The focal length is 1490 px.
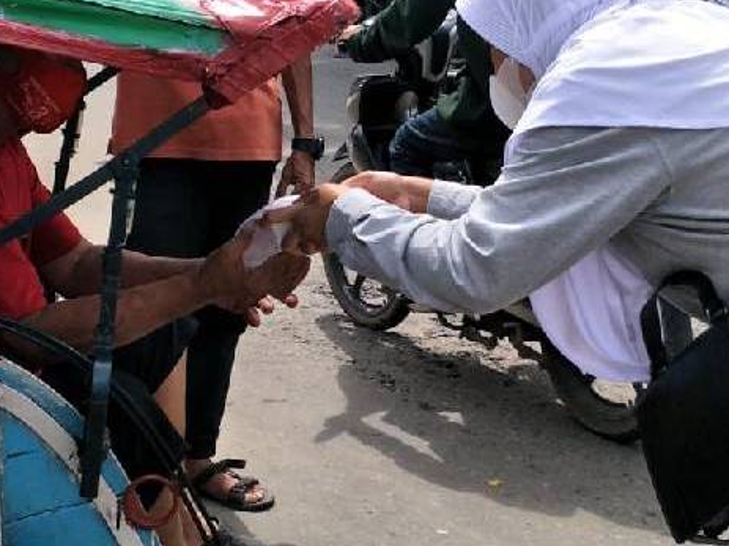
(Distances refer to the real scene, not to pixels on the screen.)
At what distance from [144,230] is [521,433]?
1.63 m

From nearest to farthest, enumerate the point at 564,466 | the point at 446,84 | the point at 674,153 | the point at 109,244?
the point at 674,153, the point at 109,244, the point at 564,466, the point at 446,84

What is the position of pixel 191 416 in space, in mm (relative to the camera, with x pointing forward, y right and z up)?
(3987, -465, -384)

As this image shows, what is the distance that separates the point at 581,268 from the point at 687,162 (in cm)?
34

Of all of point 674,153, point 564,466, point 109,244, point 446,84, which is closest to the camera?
point 674,153

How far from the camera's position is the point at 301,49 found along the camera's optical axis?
2393mm

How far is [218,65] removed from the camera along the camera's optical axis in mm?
2323

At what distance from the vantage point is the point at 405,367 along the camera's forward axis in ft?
17.7

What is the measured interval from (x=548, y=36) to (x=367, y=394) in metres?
2.90

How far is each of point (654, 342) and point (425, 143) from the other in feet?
9.21

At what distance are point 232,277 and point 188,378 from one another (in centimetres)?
132

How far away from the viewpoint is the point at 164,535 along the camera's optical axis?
2.69 m

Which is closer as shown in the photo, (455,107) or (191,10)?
(191,10)

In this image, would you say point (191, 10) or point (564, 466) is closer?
point (191, 10)

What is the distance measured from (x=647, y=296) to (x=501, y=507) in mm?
1907

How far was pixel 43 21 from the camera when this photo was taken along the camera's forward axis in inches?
87.1

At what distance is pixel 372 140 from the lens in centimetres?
594

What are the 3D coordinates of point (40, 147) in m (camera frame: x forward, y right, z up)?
(7.47, -1.64, 0.63)

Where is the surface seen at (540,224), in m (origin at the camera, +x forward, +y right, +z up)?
(2.19, 0.26, 0.07)

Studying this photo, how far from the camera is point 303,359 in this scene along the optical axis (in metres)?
5.50

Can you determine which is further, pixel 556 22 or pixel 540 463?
pixel 540 463

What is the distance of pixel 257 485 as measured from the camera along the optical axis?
415 cm

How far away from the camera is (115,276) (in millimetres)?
2446
